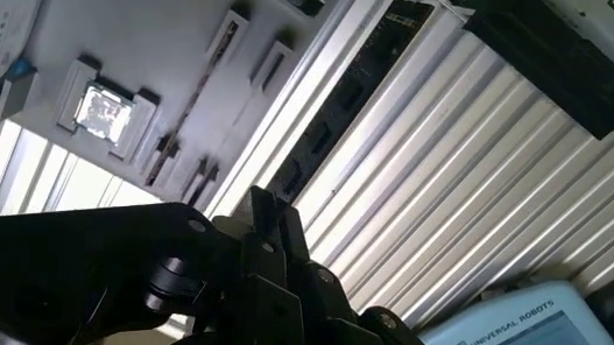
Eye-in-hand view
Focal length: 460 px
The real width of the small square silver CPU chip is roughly 1.4 in.
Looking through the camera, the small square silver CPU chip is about 13.2 in away.
